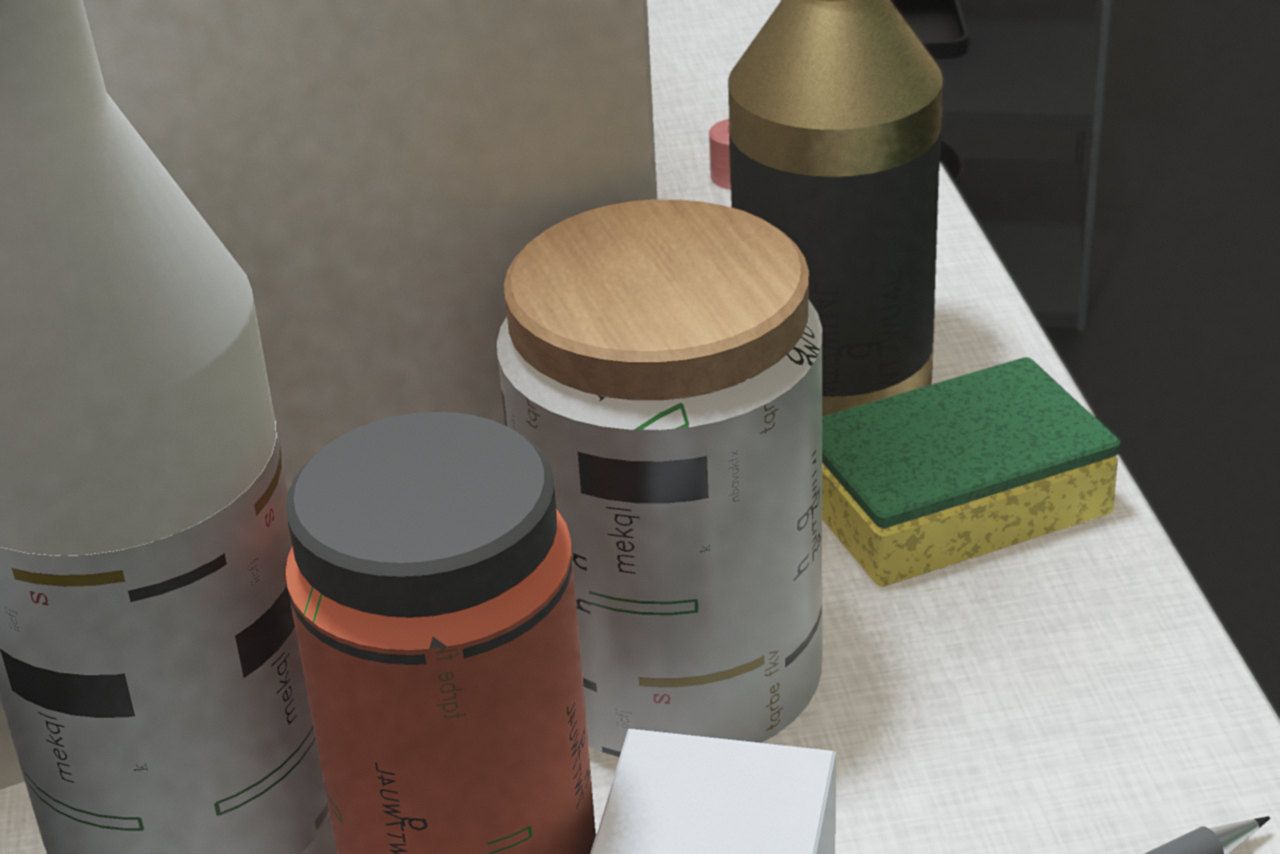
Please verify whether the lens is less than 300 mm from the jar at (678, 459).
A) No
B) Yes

A

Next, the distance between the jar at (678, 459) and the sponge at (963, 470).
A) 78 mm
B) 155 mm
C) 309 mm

B

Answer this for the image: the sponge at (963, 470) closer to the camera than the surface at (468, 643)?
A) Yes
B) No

B

